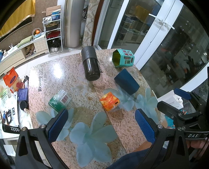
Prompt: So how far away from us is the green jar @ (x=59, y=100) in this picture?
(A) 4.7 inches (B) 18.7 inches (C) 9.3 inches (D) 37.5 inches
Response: (C) 9.3 inches

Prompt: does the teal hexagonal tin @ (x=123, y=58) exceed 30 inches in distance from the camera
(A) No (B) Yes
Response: (A) No

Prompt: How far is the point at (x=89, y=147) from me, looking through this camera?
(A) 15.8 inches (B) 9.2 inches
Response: (B) 9.2 inches

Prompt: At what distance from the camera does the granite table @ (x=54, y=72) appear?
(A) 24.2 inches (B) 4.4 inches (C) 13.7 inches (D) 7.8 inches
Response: (C) 13.7 inches

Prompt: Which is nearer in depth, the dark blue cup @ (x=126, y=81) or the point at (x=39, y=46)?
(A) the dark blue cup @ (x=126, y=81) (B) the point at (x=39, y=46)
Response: (A) the dark blue cup @ (x=126, y=81)

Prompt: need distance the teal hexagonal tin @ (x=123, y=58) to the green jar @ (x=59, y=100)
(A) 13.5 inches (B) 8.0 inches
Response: (A) 13.5 inches

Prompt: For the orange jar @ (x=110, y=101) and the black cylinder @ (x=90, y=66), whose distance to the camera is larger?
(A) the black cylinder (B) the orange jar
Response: (A) the black cylinder

